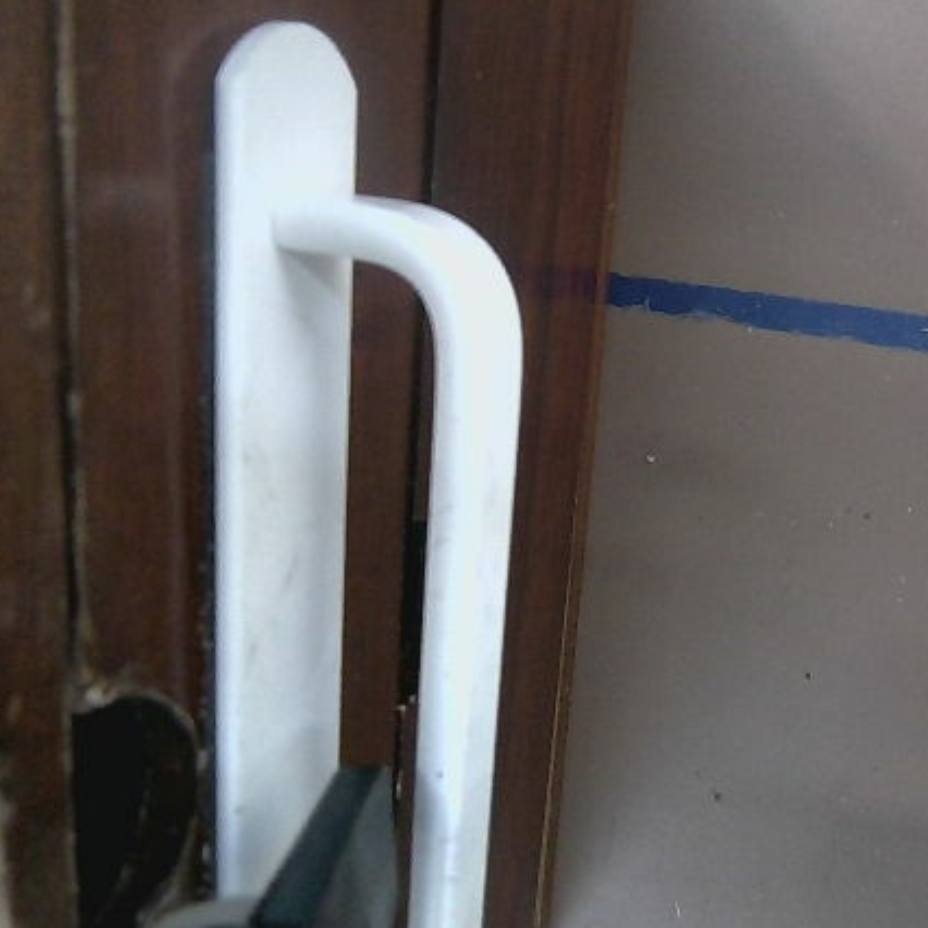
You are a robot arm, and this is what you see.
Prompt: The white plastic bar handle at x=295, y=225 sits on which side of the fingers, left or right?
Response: left

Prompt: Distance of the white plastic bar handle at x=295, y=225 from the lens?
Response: 13 cm

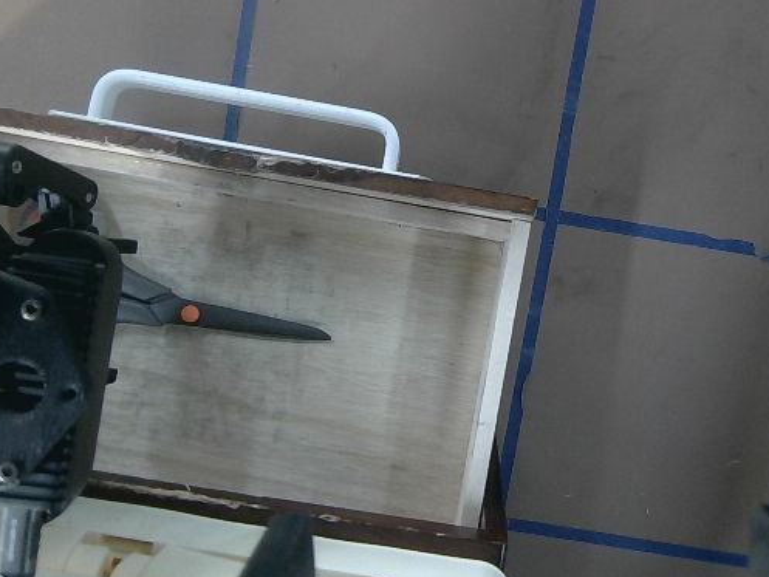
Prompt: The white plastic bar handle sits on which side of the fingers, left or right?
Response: left

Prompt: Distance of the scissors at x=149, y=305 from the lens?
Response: 41 cm

